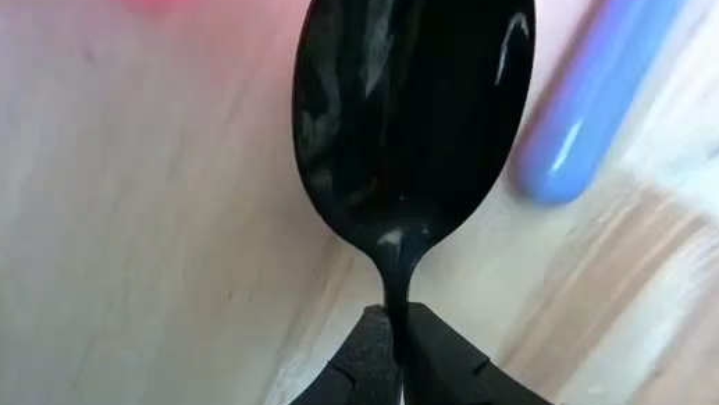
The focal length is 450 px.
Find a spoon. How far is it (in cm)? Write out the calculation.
Position in the image: (413, 68)
Opposite edges: (298, 167), (502, 167)
Apparent size = 502 - 298 = 204 px
Physical size ≈ 4.4 cm
Depth = focal length * physical size / apparent size = 450 * 4.4 / 204 = 9.7 cm
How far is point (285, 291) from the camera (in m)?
0.118
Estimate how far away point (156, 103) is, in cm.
10.5
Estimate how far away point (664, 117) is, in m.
0.109
